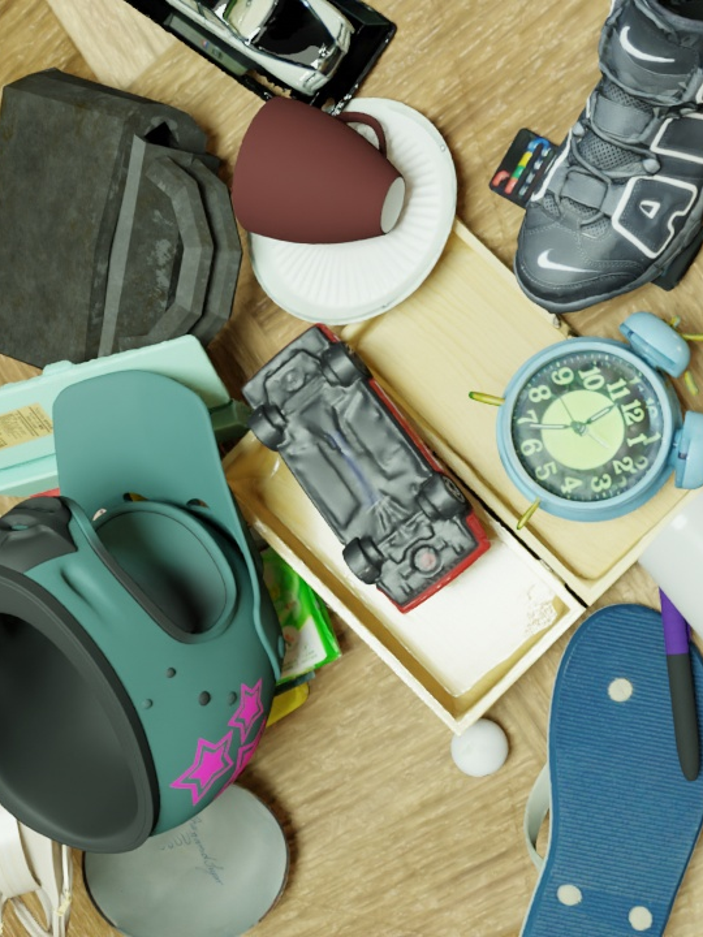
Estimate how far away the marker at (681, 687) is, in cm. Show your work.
Edge pixels: (672, 602), (691, 781)
True size parallel to the image plane ≈ 11.7 cm
Apparent size = √((691 - 672)² + (781 - 602)²) = 180 px
Focal length ≈ 1190 px
Distance = focal length × true size / apparent size = 1190 × 11.7 / 180 = 77.3 cm
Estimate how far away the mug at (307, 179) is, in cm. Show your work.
Edge pixels: (231, 181), (404, 181)
True size parallel to the image plane ≈ 10.9 cm
Apparent size = 404 - 231 = 173 px
Distance = focal length × true size / apparent size = 1190 × 10.9 / 173 = 75.0 cm
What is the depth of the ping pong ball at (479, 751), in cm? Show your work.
Edge pixels: (450, 747), (509, 747)
True size parallel to the image plane ≈ 4.2 cm
Apparent size = 509 - 450 = 59 px
Distance = focal length × true size / apparent size = 1190 × 4.2 / 59 = 84.7 cm
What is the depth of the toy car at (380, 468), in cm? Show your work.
Edge pixels: (271, 357), (450, 582)
True size parallel to the image plane ≈ 18.3 cm
Apparent size = √((450 - 271)² + (582 - 357)²) = 288 px
Distance = focal length × true size / apparent size = 1190 × 18.3 / 288 = 75.6 cm
